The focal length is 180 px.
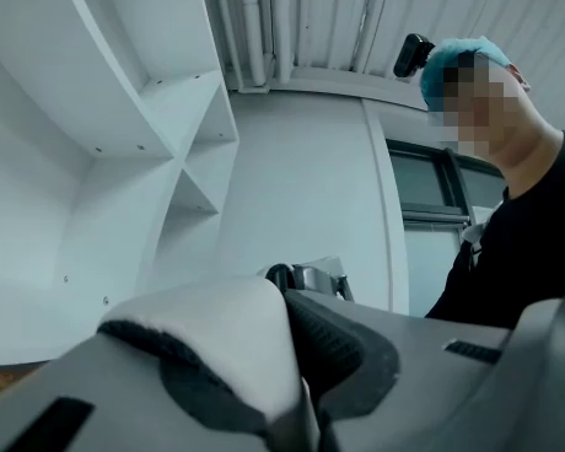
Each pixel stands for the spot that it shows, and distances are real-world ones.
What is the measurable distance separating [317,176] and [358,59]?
3.606ft

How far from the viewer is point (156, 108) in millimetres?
348

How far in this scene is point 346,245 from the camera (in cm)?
89.6

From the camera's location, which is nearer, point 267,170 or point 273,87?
point 267,170

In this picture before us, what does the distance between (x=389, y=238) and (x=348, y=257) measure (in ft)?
0.826

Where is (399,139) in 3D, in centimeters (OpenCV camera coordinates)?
(112.9, -79.6, 148.4)

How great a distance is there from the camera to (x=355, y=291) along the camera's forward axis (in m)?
0.831

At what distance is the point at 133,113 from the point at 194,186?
220mm

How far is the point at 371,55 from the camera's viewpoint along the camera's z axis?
1.023 meters

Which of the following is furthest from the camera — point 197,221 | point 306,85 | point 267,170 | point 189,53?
point 306,85

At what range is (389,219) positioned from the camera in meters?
0.928

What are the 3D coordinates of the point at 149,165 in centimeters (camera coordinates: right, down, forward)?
(-25.4, -11.0, 29.3)

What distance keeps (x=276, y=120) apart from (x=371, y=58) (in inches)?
38.07

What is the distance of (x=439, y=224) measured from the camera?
1287mm

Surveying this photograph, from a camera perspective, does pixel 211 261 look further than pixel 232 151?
No

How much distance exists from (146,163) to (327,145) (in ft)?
3.381

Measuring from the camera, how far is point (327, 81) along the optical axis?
3.675 ft

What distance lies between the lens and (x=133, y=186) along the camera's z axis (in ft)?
0.925

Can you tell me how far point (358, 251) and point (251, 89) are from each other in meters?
1.190

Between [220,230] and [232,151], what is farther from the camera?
[220,230]

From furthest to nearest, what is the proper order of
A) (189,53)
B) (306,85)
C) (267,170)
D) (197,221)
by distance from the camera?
(306,85)
(267,170)
(197,221)
(189,53)

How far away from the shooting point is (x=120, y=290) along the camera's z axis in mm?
232

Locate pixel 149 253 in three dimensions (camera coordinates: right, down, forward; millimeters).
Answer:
(-216, 50, 265)
